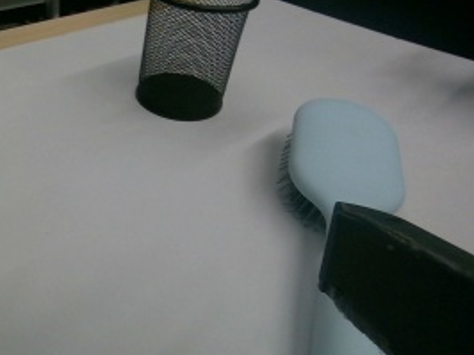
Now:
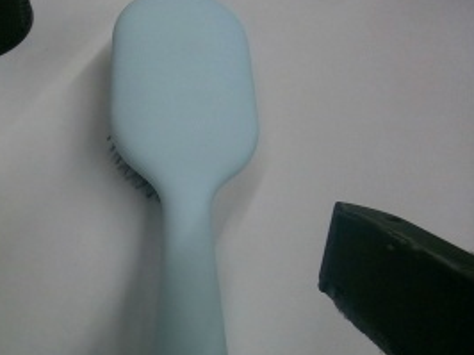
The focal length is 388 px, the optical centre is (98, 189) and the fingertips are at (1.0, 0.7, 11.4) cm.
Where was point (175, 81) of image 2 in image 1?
[342, 148]
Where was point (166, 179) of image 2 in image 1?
[333, 205]
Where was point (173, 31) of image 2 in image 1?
[341, 121]
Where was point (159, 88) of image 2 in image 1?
[330, 150]
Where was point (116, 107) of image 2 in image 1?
[297, 155]
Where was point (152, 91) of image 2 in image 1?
[325, 151]
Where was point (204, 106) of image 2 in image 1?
[363, 167]
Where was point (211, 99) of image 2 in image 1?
[369, 164]
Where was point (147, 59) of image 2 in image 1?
[321, 132]
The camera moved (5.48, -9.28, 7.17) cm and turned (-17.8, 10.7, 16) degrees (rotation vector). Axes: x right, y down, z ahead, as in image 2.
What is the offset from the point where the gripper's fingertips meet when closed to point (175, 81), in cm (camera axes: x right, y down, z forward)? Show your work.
In image 1: (342, 148)
Lens distortion: small
Corrected for the turn = (342, 148) rotated by (17.8, -10.7, -16) degrees = (234, -30)
Disparity in y = -30 - 81 = -111 px
Pixels from centre = -30 - 189 = -219 px
Depth = (focal length × move down - pixels from centre × move ahead) / disparity = (388 × (-9.28) - (-219) × 7.17) / (-111) = (-3600.64 - (-1570.23)) / (-111) = -2030.41 / (-111) = 18.3 cm
Right of the camera = (x - centre x) × depth / focal length = (175 - 98) × 18.3 / 388 = 3.6 cm
Down from the camera = (y - centre y) × depth / focal length = (81 - 189) × 18.3 / 388 = -5.1 cm
From the fingertips = (right, down, depth) - fingertips = (3.6, -5.1, 18.3) - (1.0, 0.7, 11.4) = (2.6, -5.8, 6.9) cm
Between the fingers? no
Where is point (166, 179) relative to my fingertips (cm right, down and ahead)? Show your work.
In image 1: (333, 205)
Lens distortion: small
Corrected for the turn = (333, 205) rotated by (17.8, -10.7, -16) degrees = (233, 32)
Disparity in y = 32 - 179 = -147 px
Pixels from centre = 32 - 189 = -157 px
Depth = (focal length × move down - pixels from centre × move ahead) / disparity = (388 × (-9.28) - (-157) × 7.17) / (-147) = (-3600.64 - (-1125.69)) / (-147) = -2474.95 / (-147) = 16.8 cm
Right of the camera = (x - centre x) × depth / focal length = (166 - 98) × 16.8 / 388 = 2.9 cm
Down from the camera = (y - centre y) × depth / focal length = (179 - 189) × 16.8 / 388 = -0.4 cm
From the fingertips = (right, down, depth) - fingertips = (2.9, -0.4, 16.8) - (1.0, 0.7, 11.4) = (1.9, -1.1, 5.4) cm
Between the fingers? no
